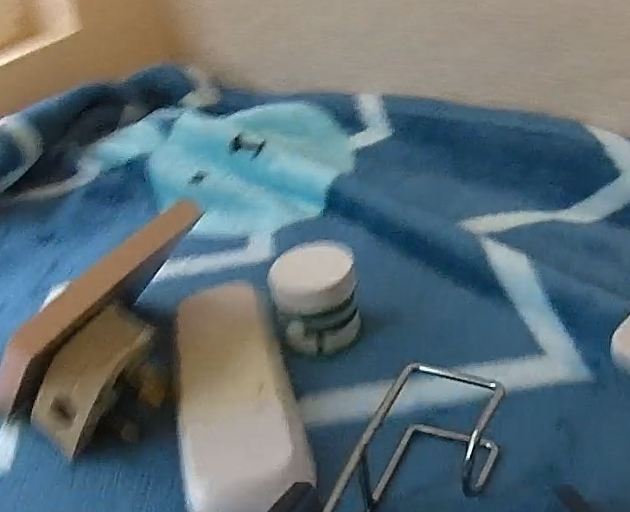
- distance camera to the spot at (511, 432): 18.9 centimetres
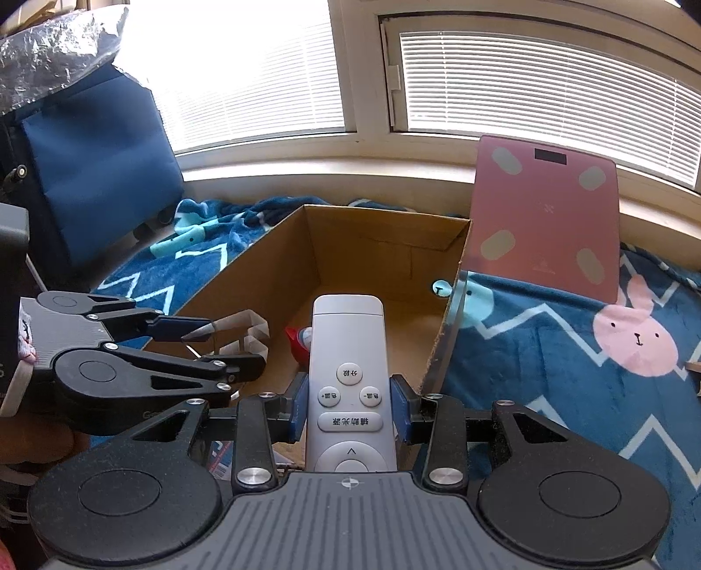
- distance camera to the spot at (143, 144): 60.9 centimetres
